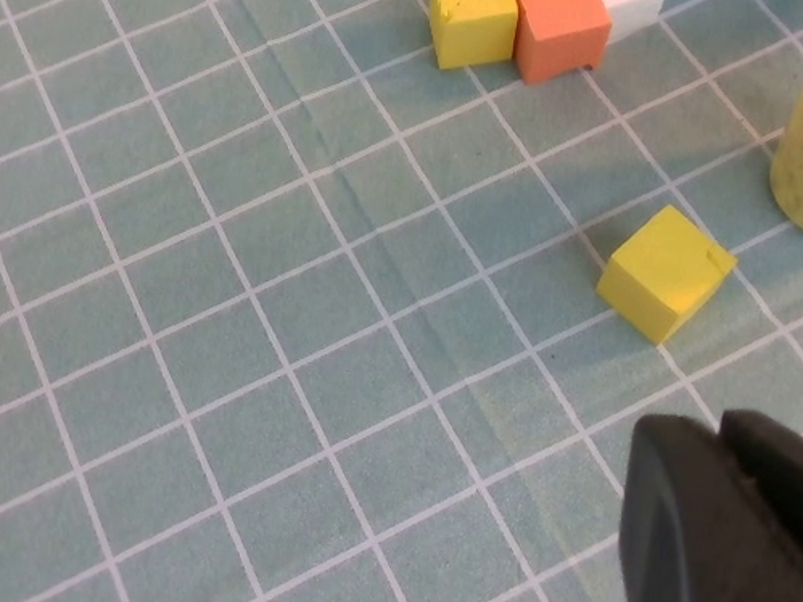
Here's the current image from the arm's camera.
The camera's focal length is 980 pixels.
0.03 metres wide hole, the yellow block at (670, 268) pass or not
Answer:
No
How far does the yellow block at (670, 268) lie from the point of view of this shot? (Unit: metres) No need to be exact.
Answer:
Estimated at 0.38 metres.
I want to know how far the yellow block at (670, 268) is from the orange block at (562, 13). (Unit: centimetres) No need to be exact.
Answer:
About 13 centimetres, straight-line.
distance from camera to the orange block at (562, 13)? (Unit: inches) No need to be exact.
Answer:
17 inches, roughly.
